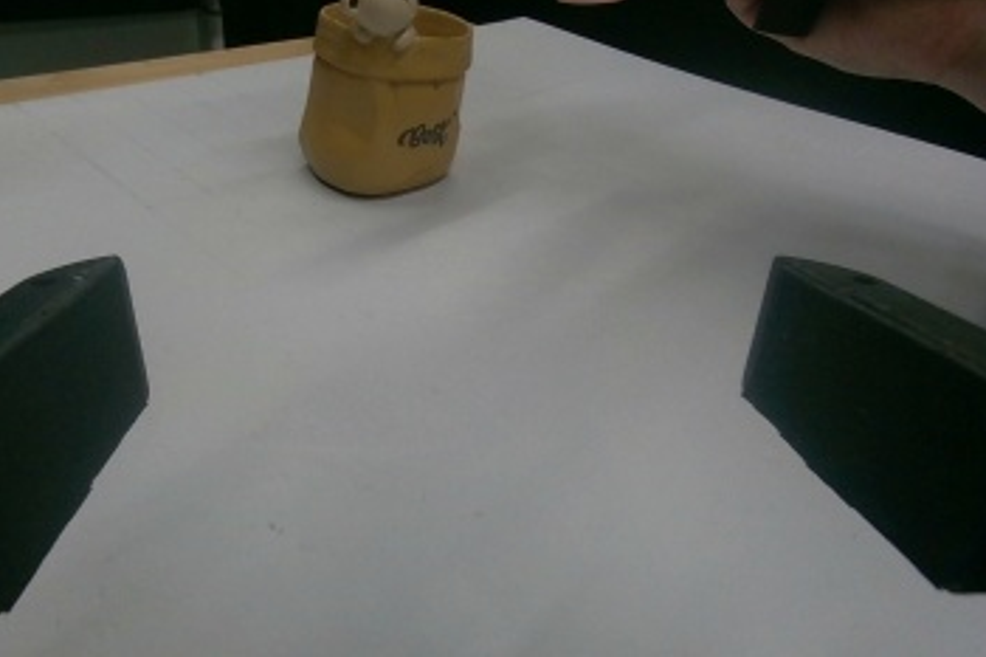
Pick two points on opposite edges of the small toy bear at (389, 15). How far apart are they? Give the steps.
Physical size ≈ 2.5 cm
Edge pixels: (353, 15), (412, 15)
Size in pixels = 412 - 353 = 59 px
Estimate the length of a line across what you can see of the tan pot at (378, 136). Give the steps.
Physical size ≈ 7.2 cm
Edge pixels: (311, 89), (456, 110)
Size in pixels = √((456 - 311)² + (110 - 89)²) = 147 px
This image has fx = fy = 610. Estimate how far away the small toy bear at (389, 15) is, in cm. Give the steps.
Distance = focal length × physical size / size in pixels = 610 × 2.5 / 59 = 25.8 cm
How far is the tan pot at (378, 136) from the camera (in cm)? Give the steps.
Distance = focal length × physical size / size in pixels = 610 × 7.2 / 147 = 29.9 cm
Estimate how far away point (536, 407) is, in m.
0.211
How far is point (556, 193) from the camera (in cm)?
34.8
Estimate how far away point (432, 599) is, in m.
0.153
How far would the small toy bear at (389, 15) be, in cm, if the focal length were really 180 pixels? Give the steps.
Distance = focal length × physical size / size in pixels = 180 × 2.5 / 59 = 7.6 cm
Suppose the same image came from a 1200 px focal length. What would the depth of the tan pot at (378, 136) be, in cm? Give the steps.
Distance = focal length × physical size / size in pixels = 1200 × 7.2 / 147 = 58.8 cm
